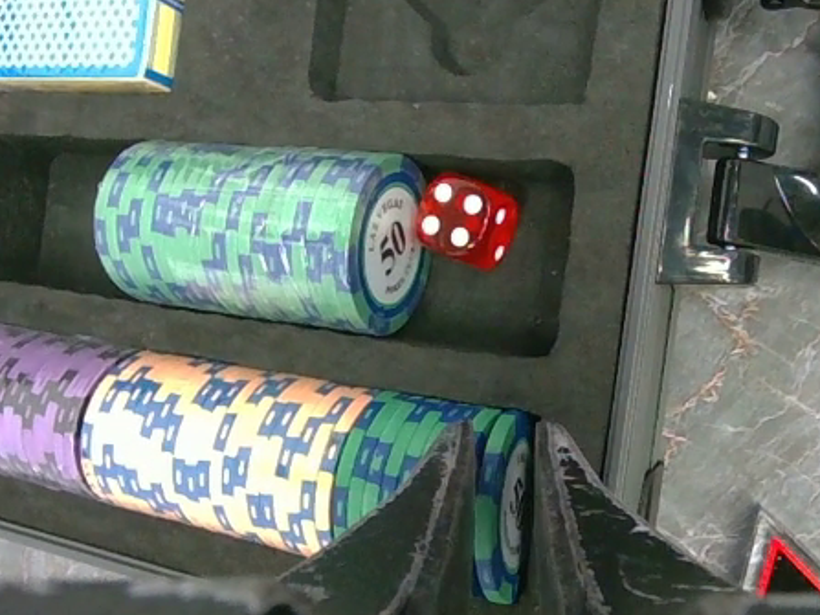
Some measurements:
Would you say the red die @ <466, 212> is wider than 10 mm?

Yes

